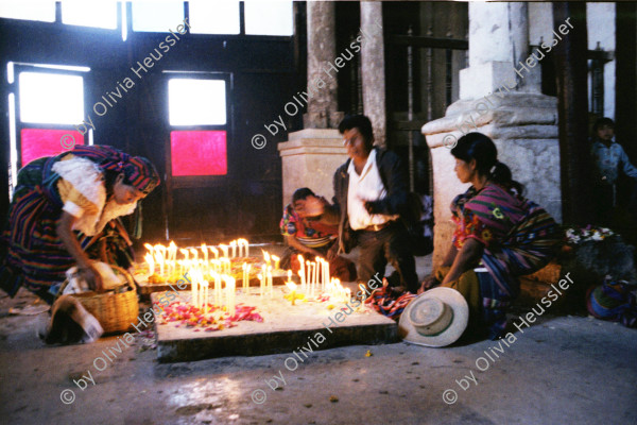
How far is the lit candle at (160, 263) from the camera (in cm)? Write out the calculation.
Edges: (157, 252), (163, 275)
Real size ≈ 25.4 cm
Size in pixels = sqrt((163 - 157)^2 + (275 - 252)^2) = 24 px
Focal length ≈ 540 px
Depth = focal length * real size / size in pixels = 540 * 25.4 / 24 = 571.5 cm
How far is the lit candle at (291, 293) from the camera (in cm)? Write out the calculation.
Edges: (291, 281), (293, 305)
Real size ≈ 19.5 cm
Size in pixels = sqrt((293 - 291)^2 + (305 - 281)^2) = 24 px
Depth = focal length * real size / size in pixels = 540 * 19.5 / 24 = 438.8 cm
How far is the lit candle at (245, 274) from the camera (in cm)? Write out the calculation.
Edges: (245, 262), (245, 289)
Real size ≈ 24.6 cm
Size in pixels = 289 - 262 = 27 px
Depth = focal length * real size / size in pixels = 540 * 24.6 / 27 = 492.0 cm
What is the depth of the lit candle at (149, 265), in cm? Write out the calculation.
Edges: (146, 252), (153, 274)
Real size ≈ 23.6 cm
Size in pixels = sqrt((153 - 146)^2 + (274 - 252)^2) = 23 px
Depth = focal length * real size / size in pixels = 540 * 23.6 / 23 = 554.1 cm
